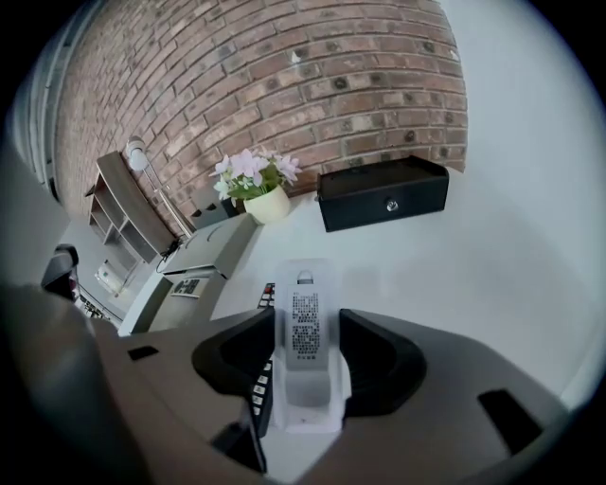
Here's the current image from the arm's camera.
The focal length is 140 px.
Operator: In terms of depth, which comes first from the camera: pixel 258,123 or pixel 353,245?
Robot: pixel 353,245
Operator: Which is at a greater distance from the camera, pixel 339,344 or pixel 276,206?
Robot: pixel 276,206
Operator: At what distance from the camera does the black remote at 267,296 appear? [centimetres] Just the number.
Robot: 18.8
